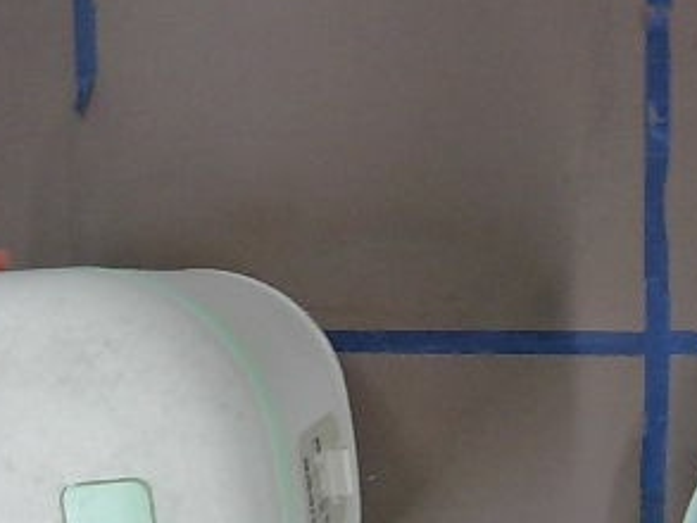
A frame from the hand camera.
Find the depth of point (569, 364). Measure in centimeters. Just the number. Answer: 45.7
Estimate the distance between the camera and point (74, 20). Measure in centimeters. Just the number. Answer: 49.9
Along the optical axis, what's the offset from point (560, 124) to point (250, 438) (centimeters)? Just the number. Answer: -14.3
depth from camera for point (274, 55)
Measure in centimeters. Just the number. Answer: 48.1
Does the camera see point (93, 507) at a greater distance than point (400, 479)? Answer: No
